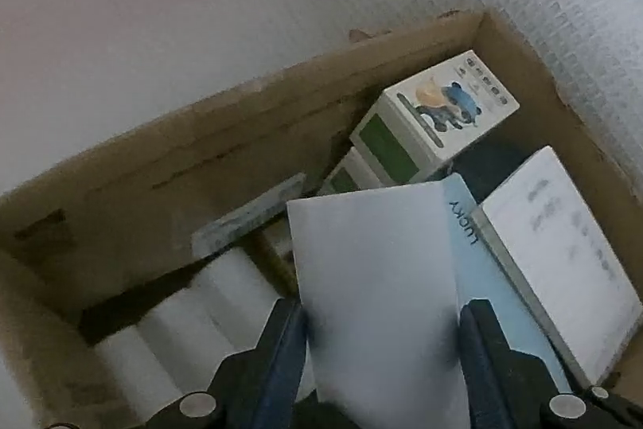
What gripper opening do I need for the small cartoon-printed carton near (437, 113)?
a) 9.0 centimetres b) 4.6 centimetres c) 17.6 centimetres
b) 4.6 centimetres

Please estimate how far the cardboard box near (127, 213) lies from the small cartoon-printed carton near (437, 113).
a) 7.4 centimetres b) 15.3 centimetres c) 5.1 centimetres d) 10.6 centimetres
b) 15.3 centimetres

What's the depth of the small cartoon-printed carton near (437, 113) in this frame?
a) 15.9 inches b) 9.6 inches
b) 9.6 inches

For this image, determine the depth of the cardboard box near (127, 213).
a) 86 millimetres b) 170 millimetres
b) 170 millimetres

